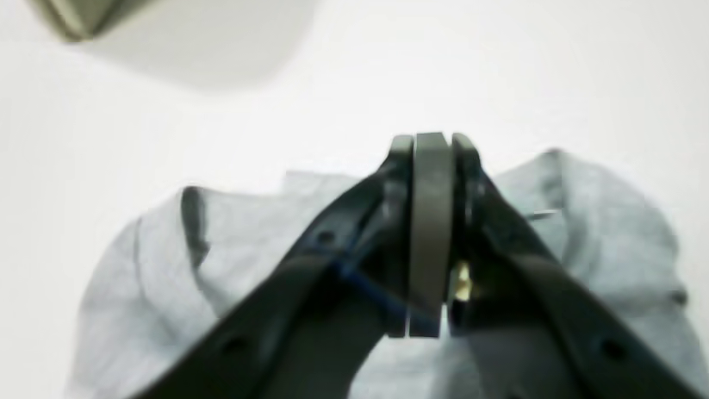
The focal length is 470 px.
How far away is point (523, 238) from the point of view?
83 millimetres

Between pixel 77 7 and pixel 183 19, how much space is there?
0.068 metres

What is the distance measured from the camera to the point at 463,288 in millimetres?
98

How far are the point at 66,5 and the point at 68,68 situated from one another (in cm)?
4.2

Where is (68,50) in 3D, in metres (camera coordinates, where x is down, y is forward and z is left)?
(-0.108, 0.374, 0.203)

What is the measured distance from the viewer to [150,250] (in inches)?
10.07

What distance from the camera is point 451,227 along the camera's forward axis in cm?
9.5

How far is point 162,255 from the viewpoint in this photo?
252 mm

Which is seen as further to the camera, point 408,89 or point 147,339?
point 408,89

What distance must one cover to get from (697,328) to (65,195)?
34.1cm

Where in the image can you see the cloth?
(614, 264)

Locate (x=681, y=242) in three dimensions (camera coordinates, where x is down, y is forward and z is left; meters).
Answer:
(0.023, 0.224, -0.173)

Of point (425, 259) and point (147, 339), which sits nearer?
point (425, 259)

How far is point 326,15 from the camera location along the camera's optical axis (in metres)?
0.379

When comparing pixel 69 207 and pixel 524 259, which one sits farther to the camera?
pixel 69 207

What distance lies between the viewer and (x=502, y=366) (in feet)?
0.275

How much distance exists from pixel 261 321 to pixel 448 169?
49 millimetres

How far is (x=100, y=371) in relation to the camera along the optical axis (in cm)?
22.7
